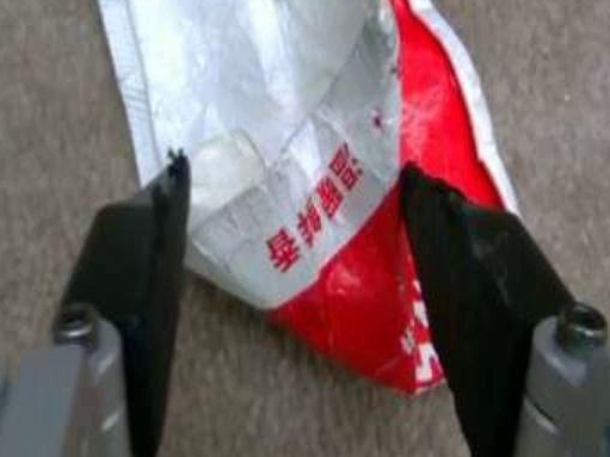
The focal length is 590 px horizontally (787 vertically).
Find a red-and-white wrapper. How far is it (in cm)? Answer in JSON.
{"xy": [283, 49], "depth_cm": 13.8}
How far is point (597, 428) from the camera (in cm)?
7.4
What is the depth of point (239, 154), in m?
0.138
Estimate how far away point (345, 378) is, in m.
0.155
